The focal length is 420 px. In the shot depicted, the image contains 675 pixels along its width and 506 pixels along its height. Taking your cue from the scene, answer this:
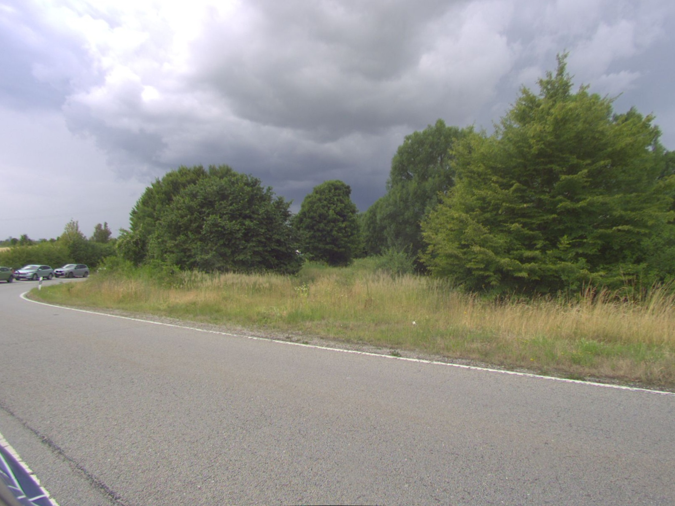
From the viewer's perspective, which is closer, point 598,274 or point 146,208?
point 598,274

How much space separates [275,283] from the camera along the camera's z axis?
18.9m

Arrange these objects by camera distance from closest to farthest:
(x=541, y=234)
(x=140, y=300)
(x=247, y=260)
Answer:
(x=541, y=234), (x=140, y=300), (x=247, y=260)

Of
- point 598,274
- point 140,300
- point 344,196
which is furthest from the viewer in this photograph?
point 344,196

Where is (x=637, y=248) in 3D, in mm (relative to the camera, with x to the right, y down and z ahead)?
(7966, -101, 11189)

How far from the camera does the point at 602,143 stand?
11221 millimetres

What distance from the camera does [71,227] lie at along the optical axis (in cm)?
6438

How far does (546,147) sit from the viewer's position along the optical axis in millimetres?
10735

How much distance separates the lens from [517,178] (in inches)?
495

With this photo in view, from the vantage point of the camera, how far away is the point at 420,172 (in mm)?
23691

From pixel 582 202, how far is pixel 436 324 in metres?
5.31

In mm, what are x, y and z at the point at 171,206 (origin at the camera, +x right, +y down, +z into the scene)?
(-10506, -2848, 26606)

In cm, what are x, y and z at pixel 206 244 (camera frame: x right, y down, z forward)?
(-714, -43, 2300)

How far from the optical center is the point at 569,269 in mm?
11065

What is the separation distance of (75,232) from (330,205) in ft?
141

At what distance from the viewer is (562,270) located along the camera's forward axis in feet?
36.3

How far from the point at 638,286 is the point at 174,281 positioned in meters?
18.4

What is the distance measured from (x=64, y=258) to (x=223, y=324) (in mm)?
62117

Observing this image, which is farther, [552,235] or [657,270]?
[552,235]

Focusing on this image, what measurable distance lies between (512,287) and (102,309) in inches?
523

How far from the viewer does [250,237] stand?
77.5ft

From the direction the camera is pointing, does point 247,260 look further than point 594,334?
Yes

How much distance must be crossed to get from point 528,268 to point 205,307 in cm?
885
